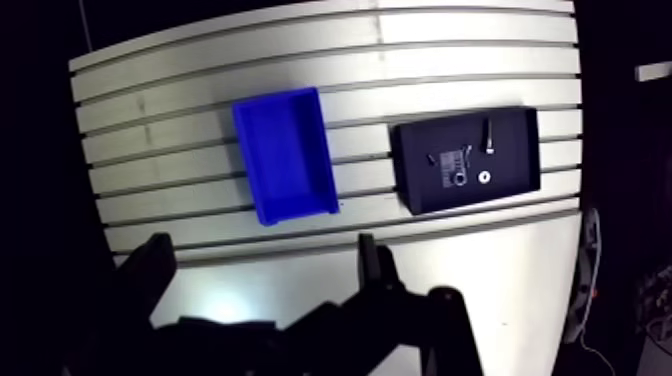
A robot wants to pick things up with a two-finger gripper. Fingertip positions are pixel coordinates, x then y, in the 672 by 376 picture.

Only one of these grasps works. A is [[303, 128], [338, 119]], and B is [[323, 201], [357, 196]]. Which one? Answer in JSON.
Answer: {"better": "A", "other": "off_balance"}

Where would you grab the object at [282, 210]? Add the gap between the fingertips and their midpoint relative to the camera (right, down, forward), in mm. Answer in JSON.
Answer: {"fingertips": [[306, 165], [348, 157]], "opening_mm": 54, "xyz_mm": [-5, -47, 483]}

